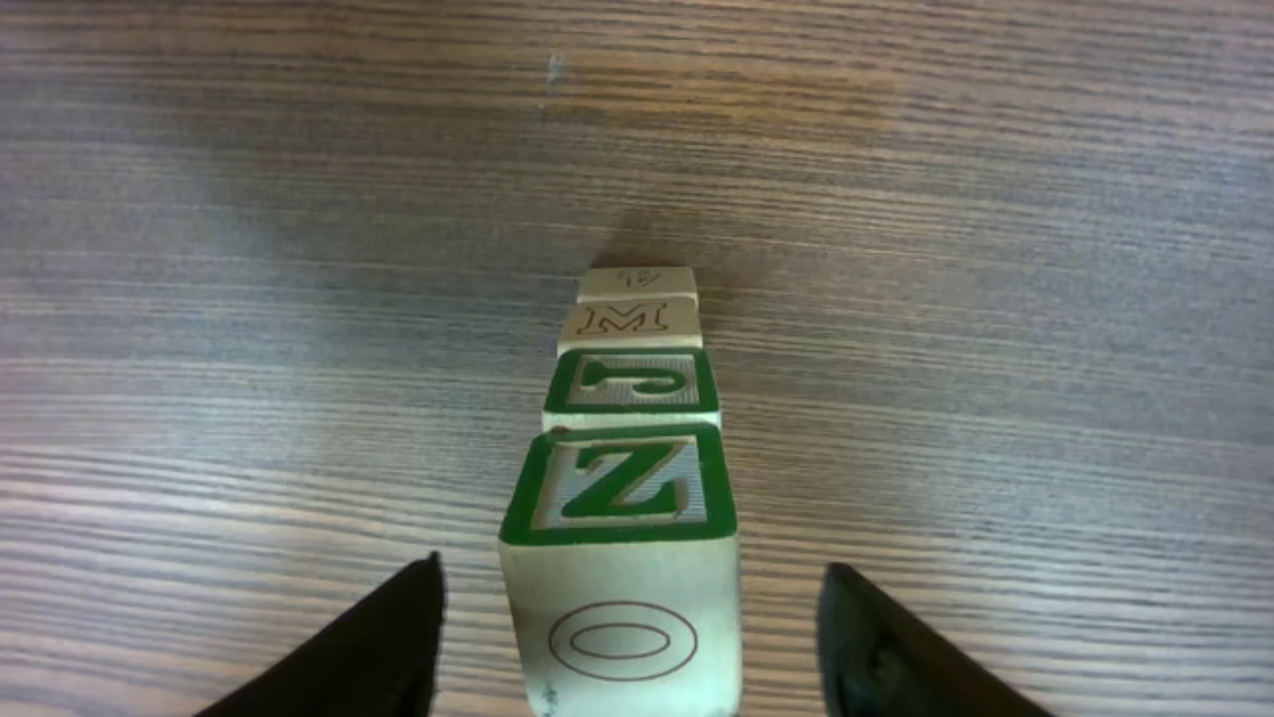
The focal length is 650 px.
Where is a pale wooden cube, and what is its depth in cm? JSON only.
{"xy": [618, 530], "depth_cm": 8.0}
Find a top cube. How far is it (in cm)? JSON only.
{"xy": [634, 281], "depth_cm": 17.2}
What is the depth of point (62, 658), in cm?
25.3
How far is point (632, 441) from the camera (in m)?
0.100
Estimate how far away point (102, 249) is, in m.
0.191
